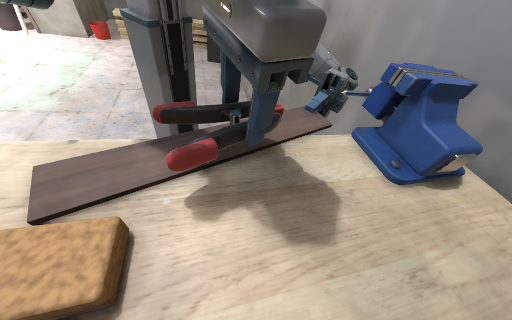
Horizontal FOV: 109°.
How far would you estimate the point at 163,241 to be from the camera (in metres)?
0.175

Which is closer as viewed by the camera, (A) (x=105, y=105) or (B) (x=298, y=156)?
(B) (x=298, y=156)

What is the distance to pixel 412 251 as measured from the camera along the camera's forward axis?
8.42 inches

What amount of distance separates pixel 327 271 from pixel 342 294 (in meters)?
0.021

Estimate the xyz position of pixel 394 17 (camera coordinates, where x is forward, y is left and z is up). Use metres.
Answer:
(0.506, -0.383, 0.394)

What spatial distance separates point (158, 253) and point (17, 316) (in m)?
0.079

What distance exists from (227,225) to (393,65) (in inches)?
13.18

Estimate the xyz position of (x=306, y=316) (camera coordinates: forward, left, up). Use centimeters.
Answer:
(15.6, -4.3, -13.3)

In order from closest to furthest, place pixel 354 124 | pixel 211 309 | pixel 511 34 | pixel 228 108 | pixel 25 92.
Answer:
pixel 211 309 < pixel 228 108 < pixel 511 34 < pixel 354 124 < pixel 25 92

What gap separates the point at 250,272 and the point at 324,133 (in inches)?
29.65

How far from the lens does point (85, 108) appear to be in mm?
1529

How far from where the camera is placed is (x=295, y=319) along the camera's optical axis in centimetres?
15.3

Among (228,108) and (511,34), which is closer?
(228,108)

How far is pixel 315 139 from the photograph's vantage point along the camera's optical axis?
327 mm

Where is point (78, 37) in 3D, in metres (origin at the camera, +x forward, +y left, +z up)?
(2.381, 2.307, 1.592)

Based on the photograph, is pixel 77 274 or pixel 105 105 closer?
pixel 77 274

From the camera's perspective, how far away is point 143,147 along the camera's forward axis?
0.774ft

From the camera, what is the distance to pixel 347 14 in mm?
660

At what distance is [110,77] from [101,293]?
8.050 ft

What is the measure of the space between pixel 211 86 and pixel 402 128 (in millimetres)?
2148

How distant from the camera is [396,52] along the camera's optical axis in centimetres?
50.6

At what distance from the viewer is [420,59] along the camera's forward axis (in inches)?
17.83

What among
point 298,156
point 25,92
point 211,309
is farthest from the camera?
point 25,92
